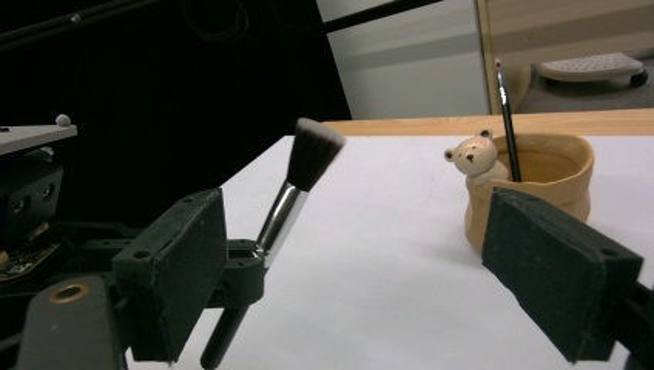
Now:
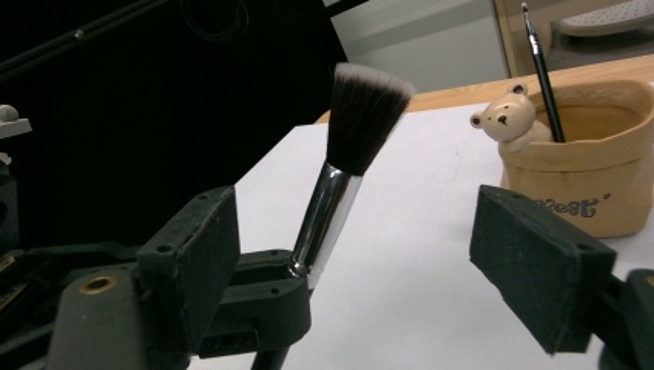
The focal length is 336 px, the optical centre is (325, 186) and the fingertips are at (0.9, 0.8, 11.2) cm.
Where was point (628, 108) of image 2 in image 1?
[571, 159]
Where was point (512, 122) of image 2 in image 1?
[478, 160]
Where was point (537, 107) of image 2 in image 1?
[500, 149]
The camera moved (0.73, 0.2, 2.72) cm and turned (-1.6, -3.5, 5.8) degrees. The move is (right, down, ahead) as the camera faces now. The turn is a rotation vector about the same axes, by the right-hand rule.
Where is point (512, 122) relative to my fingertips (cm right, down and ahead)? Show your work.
Match in image 1: (478, 160)
Lens distortion: small
Without the rotation = (478, 160) rotated by (1.6, 3.5, -5.8) degrees = (500, 133)
Disparity in x = 500 - 512 = -12 px
Pixels from centre = 500 - 325 = 175 px
Depth = (focal length · move right - pixels from centre · move ahead) / disparity = (336 · 0.73 - 175 · 2.72) / (-12) = (245.28 - 476) / (-12) = -230.72 / (-12) = 19.2 cm
Right of the camera = (x - centre x) · depth / focal length = (512 - 325) · 19.2 / 336 = 10.7 cm
Down from the camera = (y - centre y) · depth / focal length = (122 - 186) · 19.2 / 336 = -3.7 cm
From the fingertips = (right, down, depth) - fingertips = (10.7, -3.7, 19.2) - (0.9, 0.8, 11.2) = (9.8, -4.5, 8.0) cm
Between the fingers? no
